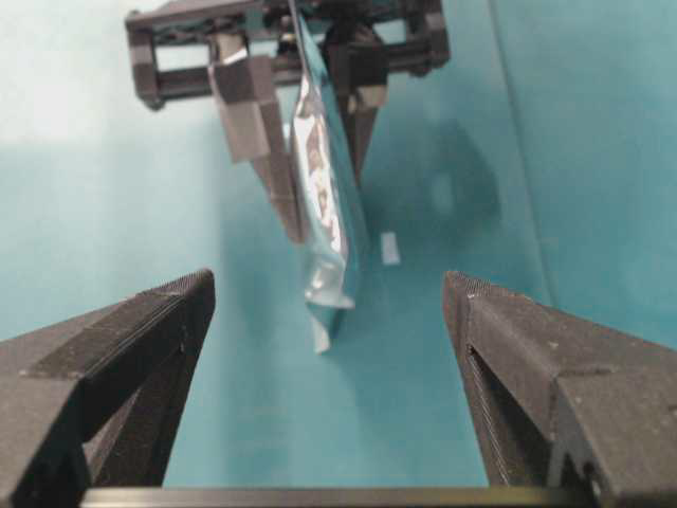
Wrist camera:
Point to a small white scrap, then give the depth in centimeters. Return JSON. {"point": [390, 249], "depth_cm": 40}
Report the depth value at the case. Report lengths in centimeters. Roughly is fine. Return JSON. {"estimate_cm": null}
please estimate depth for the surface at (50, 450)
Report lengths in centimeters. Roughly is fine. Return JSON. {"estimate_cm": 8}
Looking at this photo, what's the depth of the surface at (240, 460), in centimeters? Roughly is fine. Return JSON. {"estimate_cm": 36}
